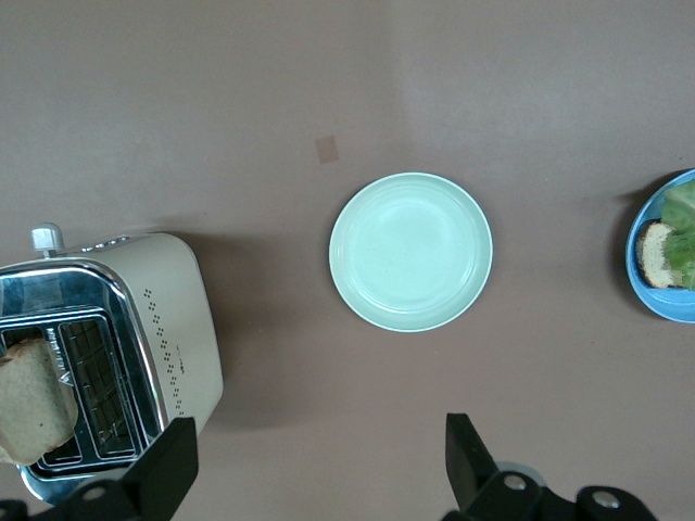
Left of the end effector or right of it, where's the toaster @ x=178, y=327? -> left
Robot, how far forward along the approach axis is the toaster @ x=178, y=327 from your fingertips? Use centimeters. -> 27.0
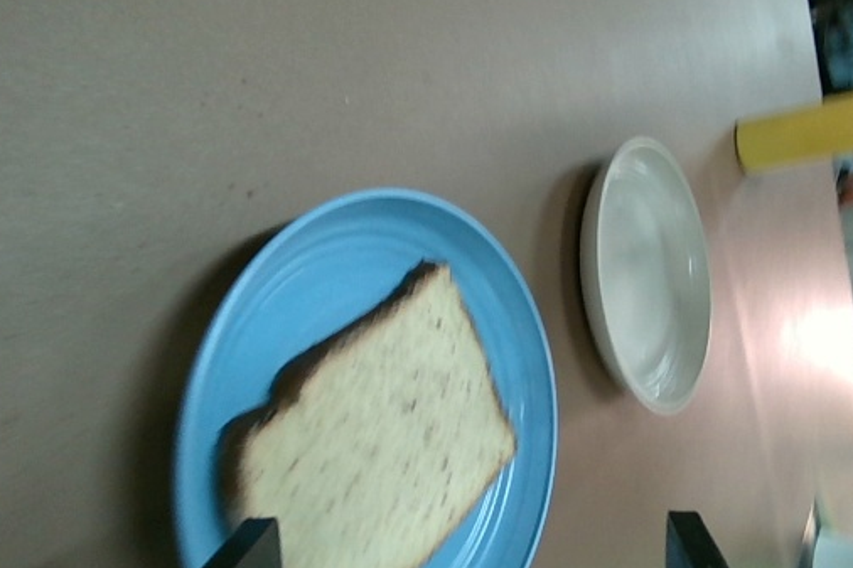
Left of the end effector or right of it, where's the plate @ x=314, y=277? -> left
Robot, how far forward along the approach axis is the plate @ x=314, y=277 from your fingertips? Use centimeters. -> 9.5
